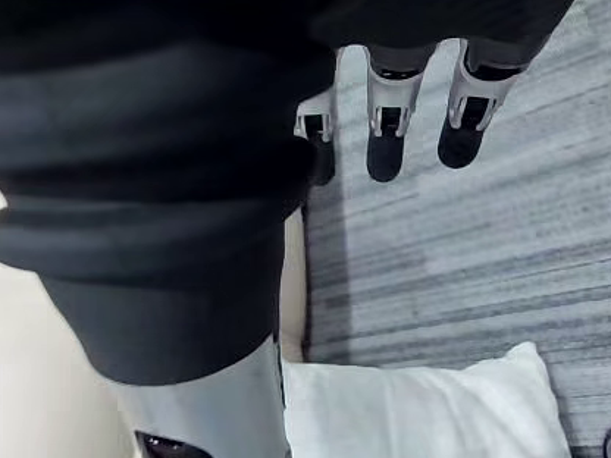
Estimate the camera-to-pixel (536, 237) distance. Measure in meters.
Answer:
about 0.507 metres
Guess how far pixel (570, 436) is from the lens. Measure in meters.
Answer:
about 0.393 metres
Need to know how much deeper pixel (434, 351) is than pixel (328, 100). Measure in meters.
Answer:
about 0.356 metres
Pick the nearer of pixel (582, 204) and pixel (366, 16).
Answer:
pixel (366, 16)
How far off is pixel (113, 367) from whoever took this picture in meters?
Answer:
about 0.064 metres
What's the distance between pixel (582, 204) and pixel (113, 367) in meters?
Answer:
about 0.554 metres
